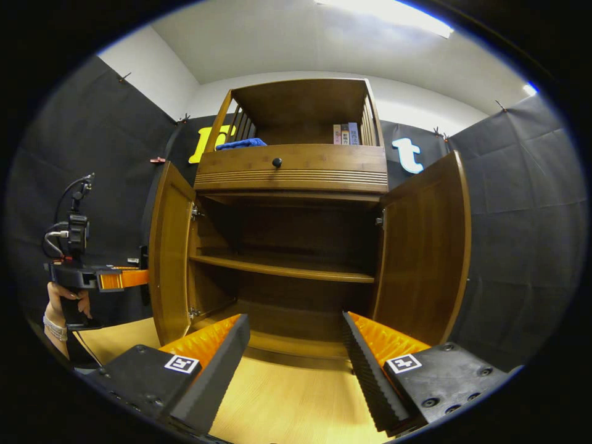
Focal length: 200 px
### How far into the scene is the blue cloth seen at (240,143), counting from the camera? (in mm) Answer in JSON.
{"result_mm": 646}

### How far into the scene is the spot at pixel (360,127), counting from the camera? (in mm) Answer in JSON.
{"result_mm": 897}

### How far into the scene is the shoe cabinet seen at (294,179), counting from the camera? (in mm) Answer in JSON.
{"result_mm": 538}

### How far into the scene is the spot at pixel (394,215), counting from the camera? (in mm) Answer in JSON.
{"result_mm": 407}

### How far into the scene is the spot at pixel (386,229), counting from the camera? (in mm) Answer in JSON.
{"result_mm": 451}

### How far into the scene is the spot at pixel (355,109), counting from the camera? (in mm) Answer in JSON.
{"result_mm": 811}

